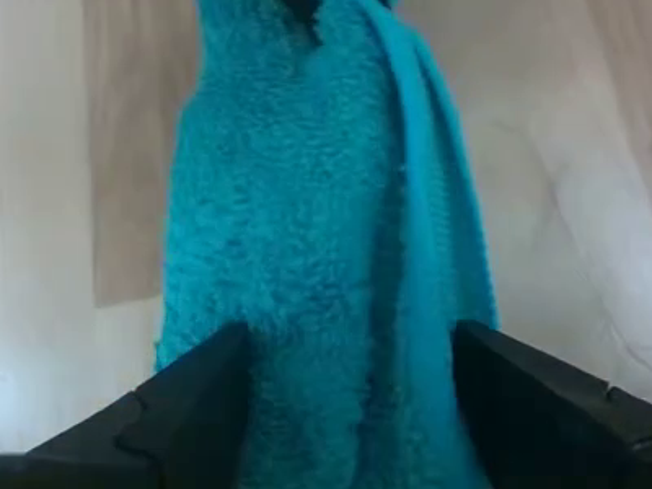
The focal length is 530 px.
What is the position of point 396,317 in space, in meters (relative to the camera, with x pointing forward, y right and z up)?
(0.110, 0.014, -0.015)

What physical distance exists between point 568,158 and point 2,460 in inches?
4.51

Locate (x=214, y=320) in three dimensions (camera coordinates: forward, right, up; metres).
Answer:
(0.113, -0.024, -0.016)

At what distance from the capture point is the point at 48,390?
140mm

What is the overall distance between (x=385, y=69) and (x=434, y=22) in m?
0.025

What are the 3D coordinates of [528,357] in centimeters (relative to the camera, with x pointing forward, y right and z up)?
(8.7, 3.3, -1.8)

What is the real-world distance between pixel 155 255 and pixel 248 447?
58mm

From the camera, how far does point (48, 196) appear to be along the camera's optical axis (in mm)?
154

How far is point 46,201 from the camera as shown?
15.4 cm

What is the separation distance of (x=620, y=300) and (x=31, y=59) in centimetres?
18.0

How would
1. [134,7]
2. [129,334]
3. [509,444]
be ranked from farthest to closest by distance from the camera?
[134,7] → [129,334] → [509,444]

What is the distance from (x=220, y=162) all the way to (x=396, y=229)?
43 millimetres

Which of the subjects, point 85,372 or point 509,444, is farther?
point 85,372

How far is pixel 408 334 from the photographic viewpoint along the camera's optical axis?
0.108 m

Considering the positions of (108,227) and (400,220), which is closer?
(400,220)

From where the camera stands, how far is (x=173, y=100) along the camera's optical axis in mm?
148

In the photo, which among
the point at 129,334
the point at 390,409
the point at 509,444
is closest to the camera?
the point at 509,444

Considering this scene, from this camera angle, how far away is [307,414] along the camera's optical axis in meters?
0.107

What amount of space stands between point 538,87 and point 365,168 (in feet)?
0.144

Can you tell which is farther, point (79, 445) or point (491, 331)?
point (491, 331)

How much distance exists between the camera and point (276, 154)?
11.9cm

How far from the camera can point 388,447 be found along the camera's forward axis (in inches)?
4.11

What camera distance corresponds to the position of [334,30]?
0.395 ft
